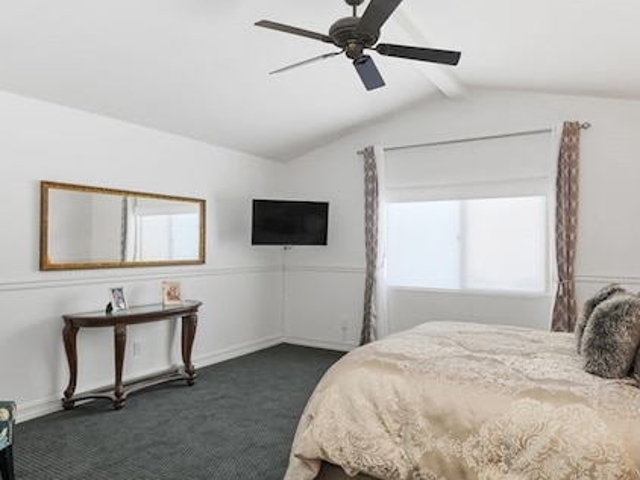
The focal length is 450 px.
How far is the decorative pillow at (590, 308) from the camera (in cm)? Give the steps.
Opposite edges: (623, 287), (576, 350)
True size ≈ 43.9 cm
Apparent size = √((623 − 576)² + (350 − 287)²) = 79 px
Distance = focal length × true size / apparent size = 450 × 43.9 / 79 = 250.1 cm
